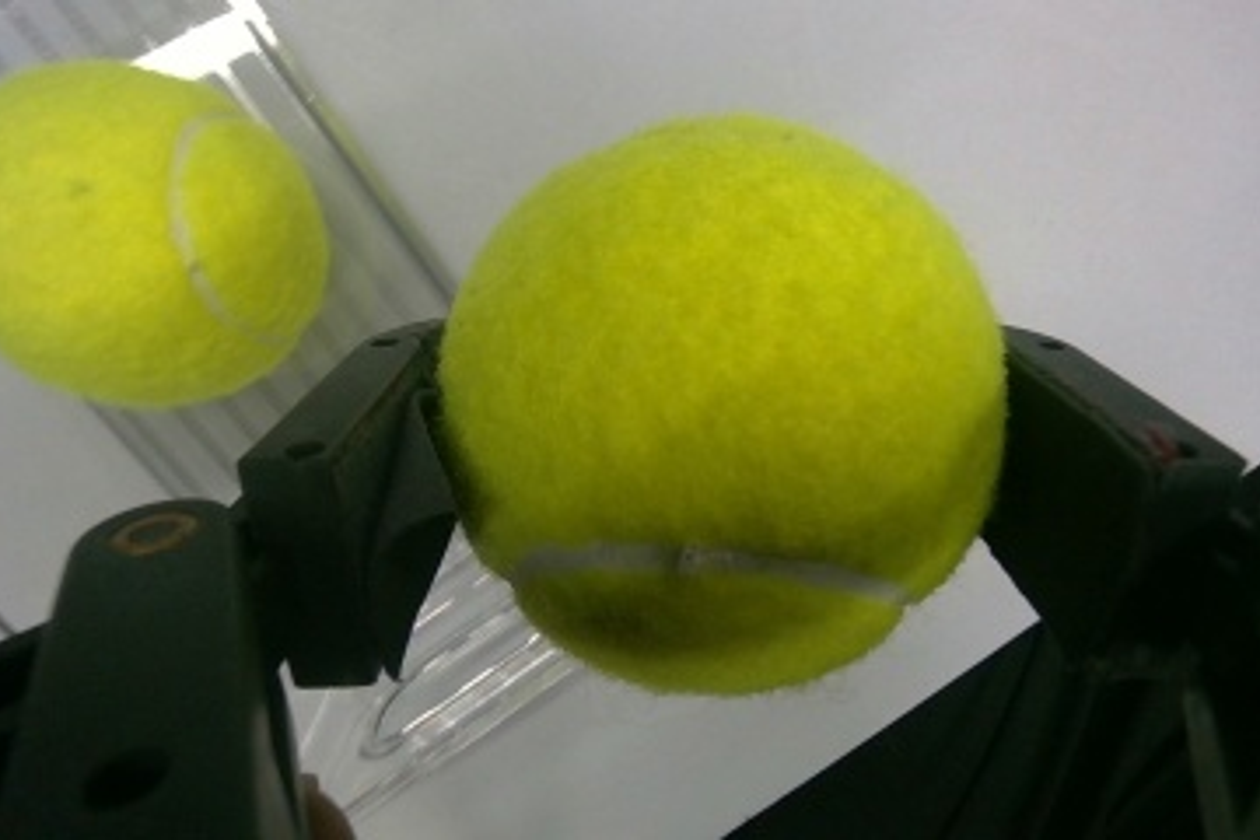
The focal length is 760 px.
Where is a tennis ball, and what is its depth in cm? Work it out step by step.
Pixel: (127, 236)
Opposite edges: (129, 68), (129, 404)
Span in pixels = 404 - 68 = 336 px
Actual span ≈ 6.1 cm
Depth = focal length * actual span / span in pixels = 760 * 6.1 / 336 = 13.8 cm
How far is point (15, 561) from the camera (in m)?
0.192
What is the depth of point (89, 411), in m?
0.190
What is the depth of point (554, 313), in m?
0.064
